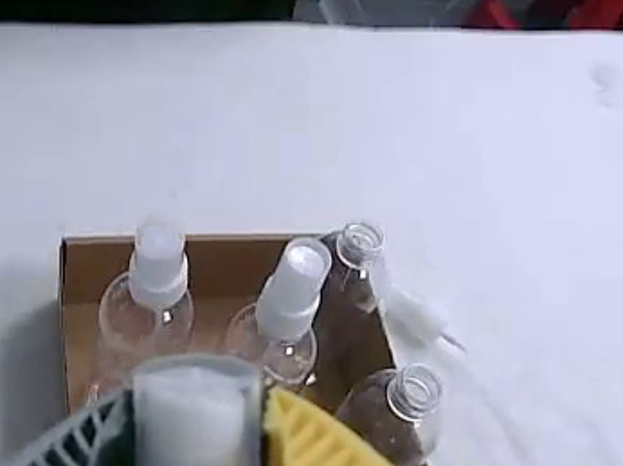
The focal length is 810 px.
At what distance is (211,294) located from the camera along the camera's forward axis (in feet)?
1.478

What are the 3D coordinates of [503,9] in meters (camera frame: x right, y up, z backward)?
(0.415, 0.487, -1.846)

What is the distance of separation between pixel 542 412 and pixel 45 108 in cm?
35.5

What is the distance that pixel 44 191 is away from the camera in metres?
0.472

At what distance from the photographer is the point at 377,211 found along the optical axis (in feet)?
1.768

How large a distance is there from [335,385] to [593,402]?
16.3 cm

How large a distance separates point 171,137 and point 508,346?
24.8 cm

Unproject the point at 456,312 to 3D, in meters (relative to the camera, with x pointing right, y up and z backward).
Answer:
(0.088, -0.048, -0.506)

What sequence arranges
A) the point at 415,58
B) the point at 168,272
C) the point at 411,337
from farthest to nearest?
the point at 415,58
the point at 411,337
the point at 168,272

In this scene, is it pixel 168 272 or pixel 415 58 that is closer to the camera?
pixel 168 272

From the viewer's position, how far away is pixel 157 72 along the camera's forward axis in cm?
56.1

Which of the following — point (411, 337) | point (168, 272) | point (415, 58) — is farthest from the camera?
point (415, 58)

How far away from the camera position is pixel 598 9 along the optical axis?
170.0cm

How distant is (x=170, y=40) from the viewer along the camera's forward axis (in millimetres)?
586

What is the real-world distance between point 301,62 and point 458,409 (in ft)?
0.933

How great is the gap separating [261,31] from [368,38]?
0.087 m

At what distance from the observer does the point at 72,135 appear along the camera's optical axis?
1.657 ft

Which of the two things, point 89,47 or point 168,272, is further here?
point 89,47

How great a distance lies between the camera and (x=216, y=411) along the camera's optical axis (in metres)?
0.117

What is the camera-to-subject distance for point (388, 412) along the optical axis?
33.9cm

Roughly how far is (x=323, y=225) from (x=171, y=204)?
97mm

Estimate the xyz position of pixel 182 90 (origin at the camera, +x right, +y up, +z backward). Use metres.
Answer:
(-0.089, 0.098, -0.558)
